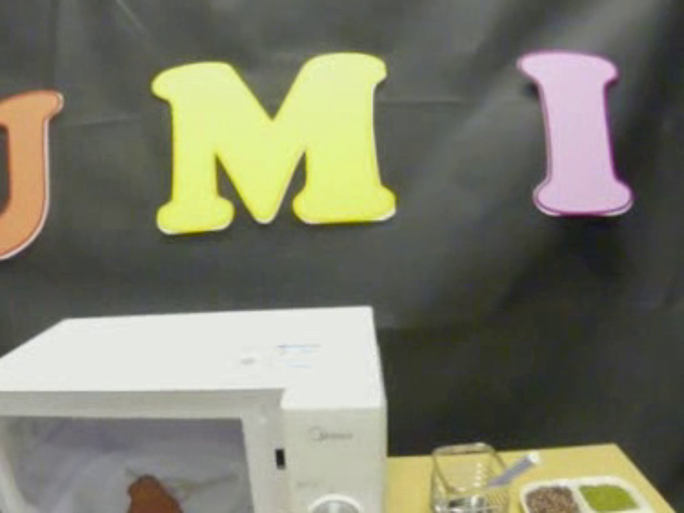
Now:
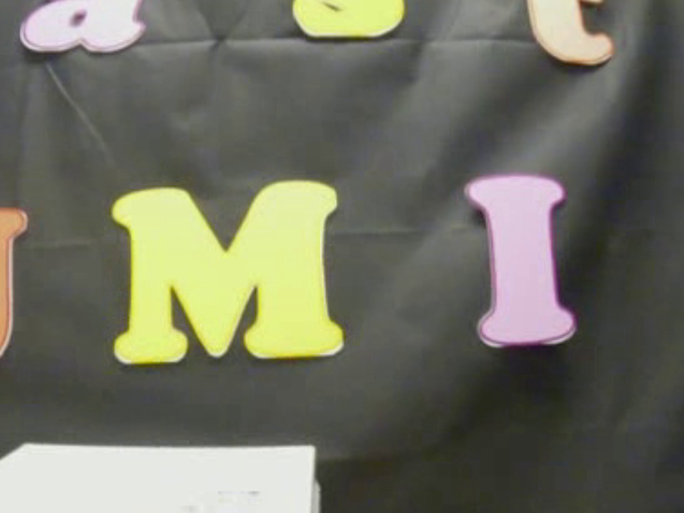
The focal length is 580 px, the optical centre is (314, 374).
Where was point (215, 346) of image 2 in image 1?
[263, 212]
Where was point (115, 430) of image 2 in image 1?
[159, 300]
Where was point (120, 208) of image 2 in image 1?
[161, 82]
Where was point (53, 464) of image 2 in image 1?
[95, 334]
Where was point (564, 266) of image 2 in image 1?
[620, 142]
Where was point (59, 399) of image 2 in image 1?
[98, 275]
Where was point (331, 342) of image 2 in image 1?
[384, 207]
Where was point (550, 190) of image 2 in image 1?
[603, 68]
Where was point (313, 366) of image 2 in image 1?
[365, 232]
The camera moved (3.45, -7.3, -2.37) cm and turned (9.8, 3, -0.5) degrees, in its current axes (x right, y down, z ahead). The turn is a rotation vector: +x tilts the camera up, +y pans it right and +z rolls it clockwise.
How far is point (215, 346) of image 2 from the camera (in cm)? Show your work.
Same point in image 1: (263, 212)
Lens distortion: too large to triangulate
Depth ≈ 89.8 cm
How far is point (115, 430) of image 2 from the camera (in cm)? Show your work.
Same point in image 1: (159, 300)
Lens distortion: too large to triangulate
Depth ≈ 88.3 cm
